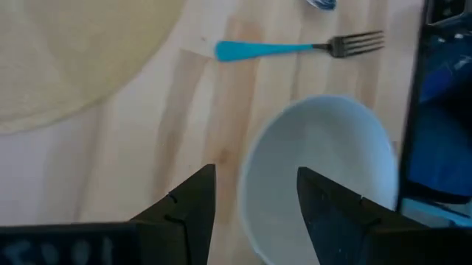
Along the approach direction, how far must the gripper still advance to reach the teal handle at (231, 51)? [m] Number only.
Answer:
0.168
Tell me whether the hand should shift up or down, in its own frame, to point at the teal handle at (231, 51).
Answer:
up
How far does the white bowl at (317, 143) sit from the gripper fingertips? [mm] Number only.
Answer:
199
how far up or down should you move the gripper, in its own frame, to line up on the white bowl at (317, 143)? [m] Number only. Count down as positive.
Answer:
0.054
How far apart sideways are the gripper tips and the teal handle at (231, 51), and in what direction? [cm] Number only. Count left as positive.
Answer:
1.7
